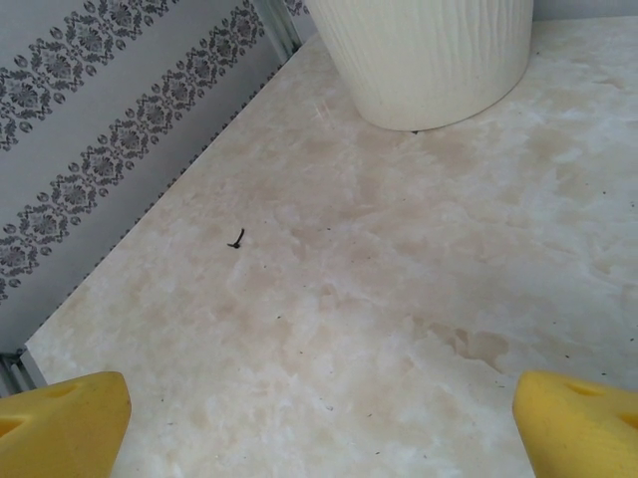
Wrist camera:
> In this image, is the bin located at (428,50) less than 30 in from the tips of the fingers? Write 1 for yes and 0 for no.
1
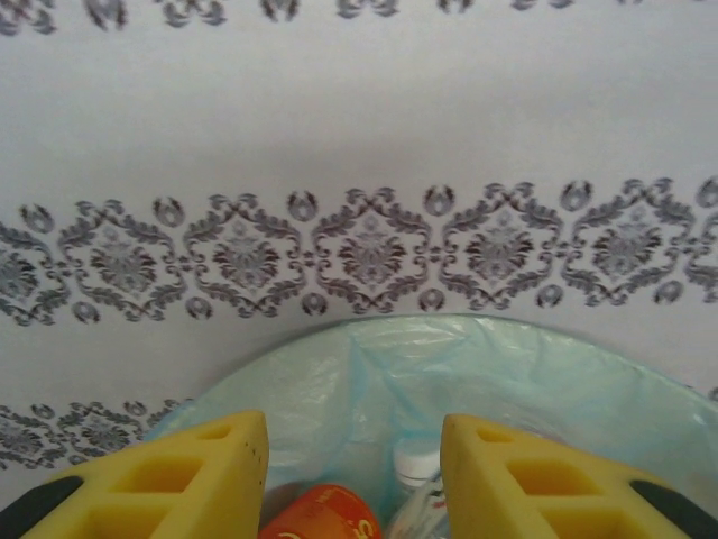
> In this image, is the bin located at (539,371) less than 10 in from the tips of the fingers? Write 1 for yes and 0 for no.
1
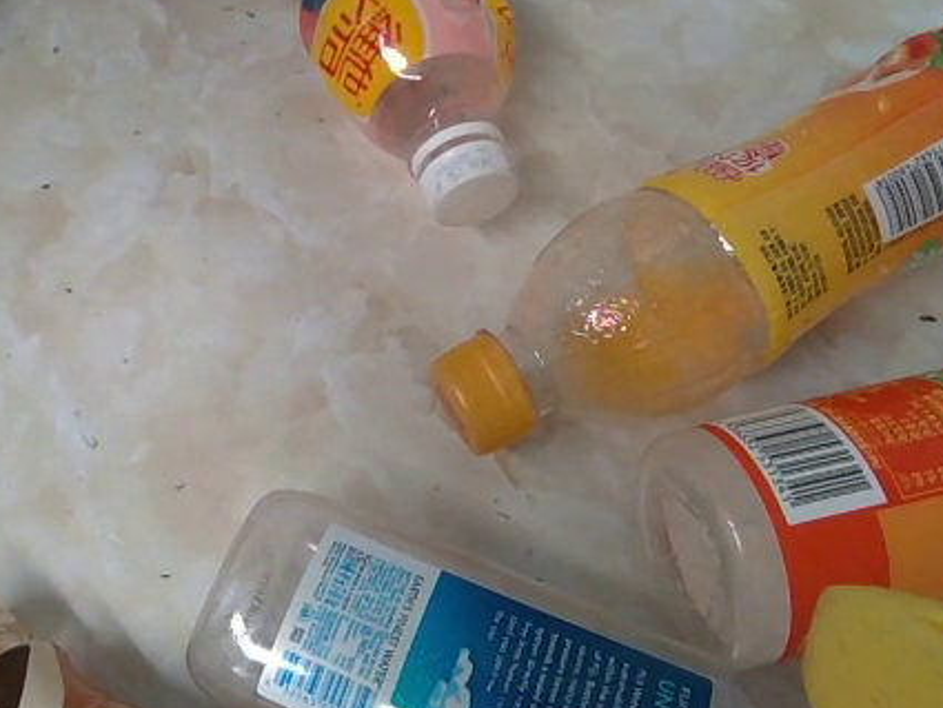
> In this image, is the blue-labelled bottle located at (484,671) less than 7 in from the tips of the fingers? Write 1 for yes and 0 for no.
1
